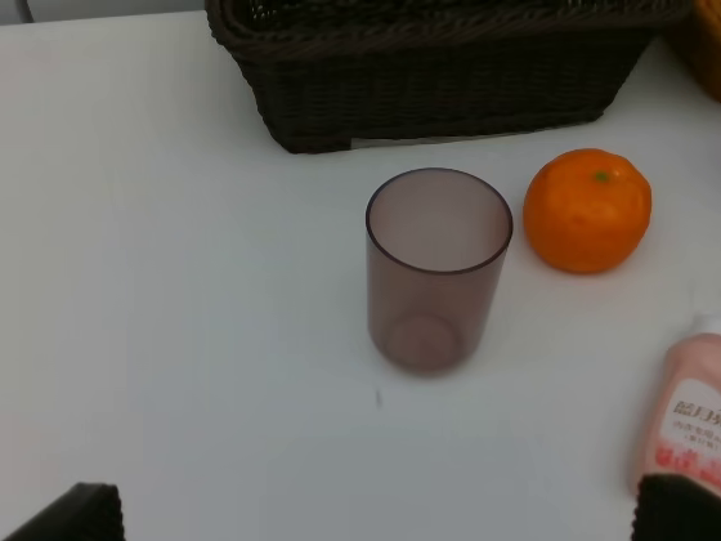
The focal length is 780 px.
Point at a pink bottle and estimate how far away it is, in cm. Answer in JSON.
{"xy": [699, 437], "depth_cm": 38.7}
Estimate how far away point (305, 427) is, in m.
0.418
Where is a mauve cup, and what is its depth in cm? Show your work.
Location: (439, 226)
Edges: (439, 169), (439, 370)
Apparent span = 370 - 169 = 201 px
Real span ≈ 10.9 cm
Depth = focal length × real span / apparent span = 780 × 10.9 / 201 = 42.3 cm
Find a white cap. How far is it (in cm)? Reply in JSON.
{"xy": [707, 322], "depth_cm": 44.5}
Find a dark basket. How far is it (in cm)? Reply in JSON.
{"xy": [341, 71], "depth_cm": 47.8}
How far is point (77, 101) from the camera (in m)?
0.587
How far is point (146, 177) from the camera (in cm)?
53.7
